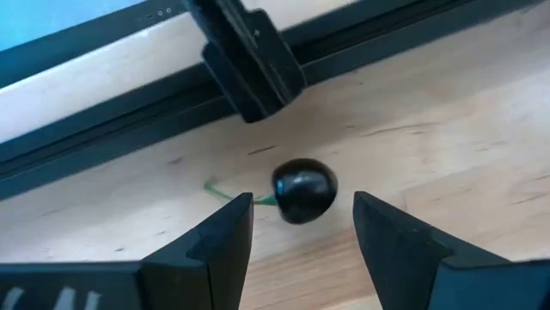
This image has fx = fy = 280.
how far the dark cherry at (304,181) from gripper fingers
12 millimeters
